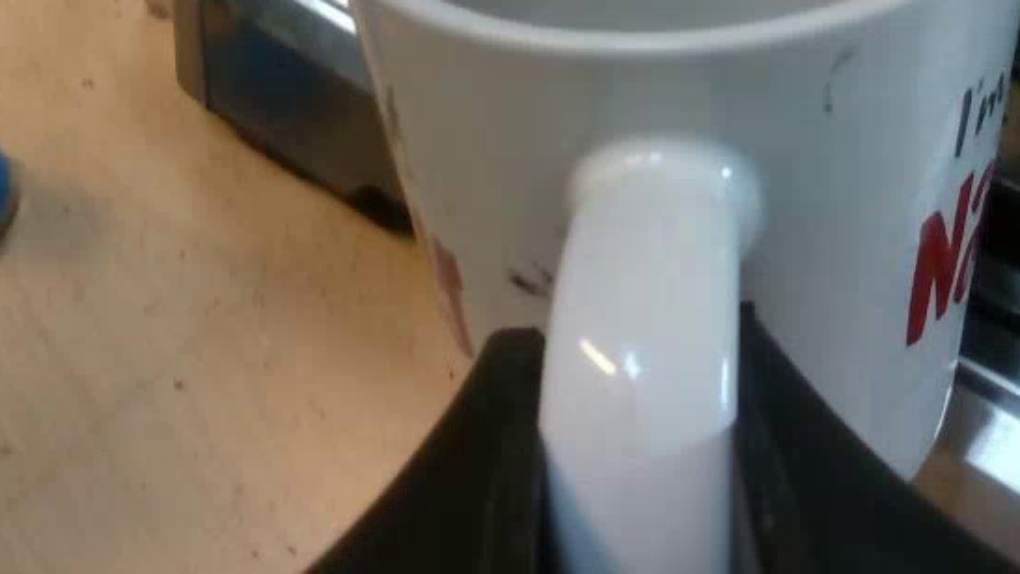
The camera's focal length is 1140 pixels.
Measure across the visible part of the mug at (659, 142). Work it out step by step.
Real span ~ 7.4 cm
Endpoints: (414, 214), (1014, 39)
Span in pixels = sqrt((1014 - 414)**2 + (214 - 39)**2) = 625 px
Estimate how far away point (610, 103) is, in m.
0.11
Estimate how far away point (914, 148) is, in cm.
12.0
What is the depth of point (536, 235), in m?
0.12
